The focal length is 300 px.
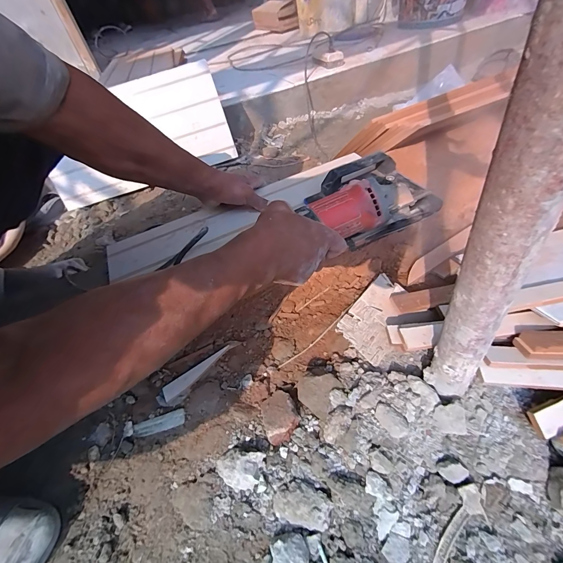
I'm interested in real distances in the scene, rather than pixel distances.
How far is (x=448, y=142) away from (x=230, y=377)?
606mm

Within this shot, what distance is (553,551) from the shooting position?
0.298 meters

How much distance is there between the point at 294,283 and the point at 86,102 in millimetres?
291

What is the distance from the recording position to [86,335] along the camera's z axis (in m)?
0.186

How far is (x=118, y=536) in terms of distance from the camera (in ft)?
1.161

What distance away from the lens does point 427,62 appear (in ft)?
3.705

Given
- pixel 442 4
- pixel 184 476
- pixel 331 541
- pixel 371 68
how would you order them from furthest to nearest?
pixel 442 4
pixel 371 68
pixel 184 476
pixel 331 541

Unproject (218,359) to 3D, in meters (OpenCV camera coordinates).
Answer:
(-0.098, 0.120, 0.465)

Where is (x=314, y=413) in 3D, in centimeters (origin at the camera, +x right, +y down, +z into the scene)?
(4.1, 16.3, 37.5)

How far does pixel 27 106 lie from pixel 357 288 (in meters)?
0.472

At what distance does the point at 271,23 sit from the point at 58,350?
85.20 inches

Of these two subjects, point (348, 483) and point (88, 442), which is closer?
point (348, 483)

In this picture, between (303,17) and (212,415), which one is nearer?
(212,415)

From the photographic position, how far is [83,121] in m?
0.307

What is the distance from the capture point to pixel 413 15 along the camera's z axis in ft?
3.966

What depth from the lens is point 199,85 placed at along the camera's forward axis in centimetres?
77.7

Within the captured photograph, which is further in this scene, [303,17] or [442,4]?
[303,17]

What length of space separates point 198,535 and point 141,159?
43.9cm

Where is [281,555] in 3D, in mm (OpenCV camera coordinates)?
(0, 263, 298)

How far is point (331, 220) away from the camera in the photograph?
364mm

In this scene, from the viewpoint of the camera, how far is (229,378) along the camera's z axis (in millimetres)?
447

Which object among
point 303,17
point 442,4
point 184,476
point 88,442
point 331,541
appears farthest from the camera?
point 303,17

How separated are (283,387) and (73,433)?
30.6 centimetres
